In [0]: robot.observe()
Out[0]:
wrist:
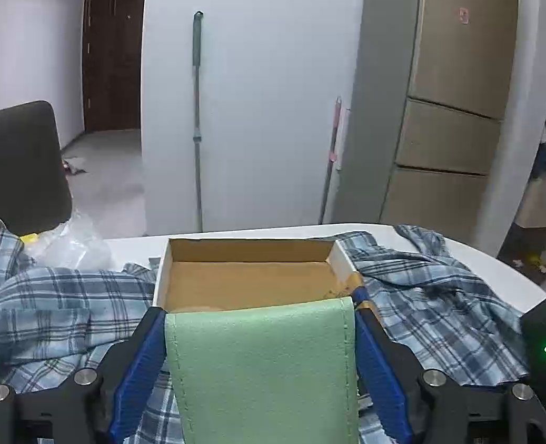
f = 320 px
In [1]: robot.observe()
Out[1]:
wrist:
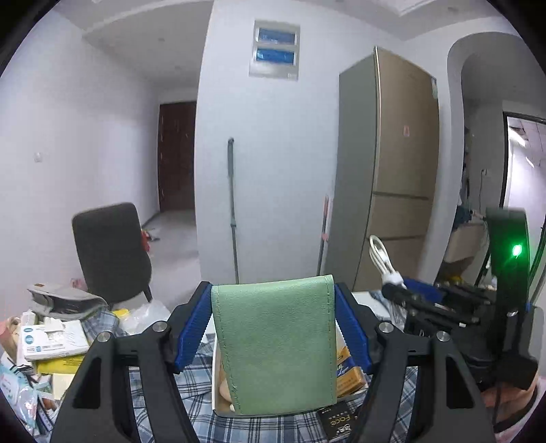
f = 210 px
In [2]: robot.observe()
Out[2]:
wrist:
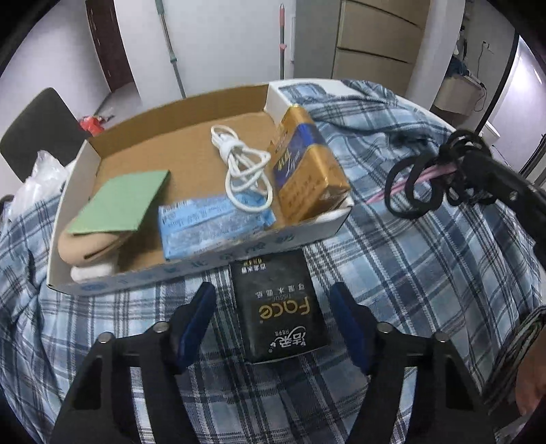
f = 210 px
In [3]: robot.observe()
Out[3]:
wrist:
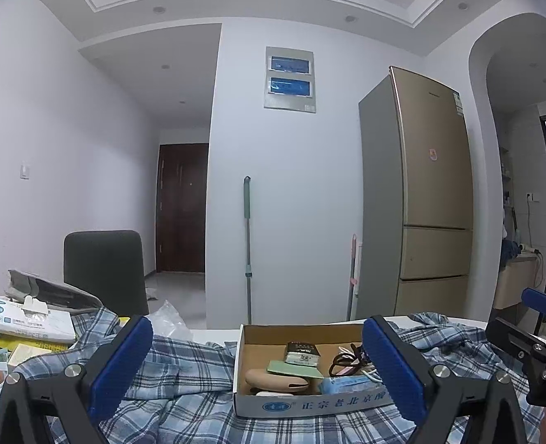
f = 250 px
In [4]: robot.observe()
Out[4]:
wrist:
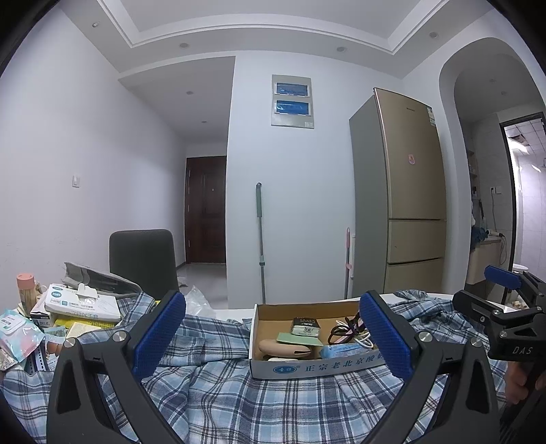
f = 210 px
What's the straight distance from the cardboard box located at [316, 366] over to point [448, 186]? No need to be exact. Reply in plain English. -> Approximately 170 cm.
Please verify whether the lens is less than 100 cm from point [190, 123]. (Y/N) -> N
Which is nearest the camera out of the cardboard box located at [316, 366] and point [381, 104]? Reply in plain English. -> The cardboard box located at [316, 366] is nearer the lens.
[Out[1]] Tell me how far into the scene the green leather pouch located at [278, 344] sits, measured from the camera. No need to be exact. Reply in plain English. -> Close to 10 cm.
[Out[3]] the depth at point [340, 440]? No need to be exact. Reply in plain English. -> It's 19 cm away.
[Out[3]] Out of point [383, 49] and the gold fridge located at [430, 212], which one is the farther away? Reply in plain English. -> Point [383, 49] is the farther one.
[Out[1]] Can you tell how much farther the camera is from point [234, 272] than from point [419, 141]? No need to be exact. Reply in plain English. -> I'd say 62 cm.
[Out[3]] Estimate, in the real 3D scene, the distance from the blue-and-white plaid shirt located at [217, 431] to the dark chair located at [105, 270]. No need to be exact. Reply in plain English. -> About 88 cm, straight-line.
